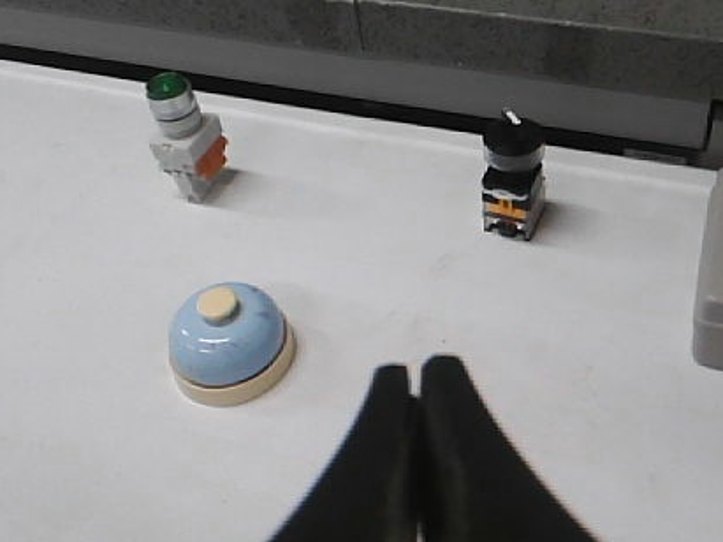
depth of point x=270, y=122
Around 616 mm.
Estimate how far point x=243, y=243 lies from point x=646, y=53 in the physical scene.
Around 263 mm.
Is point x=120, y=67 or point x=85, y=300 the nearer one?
Point x=85, y=300.
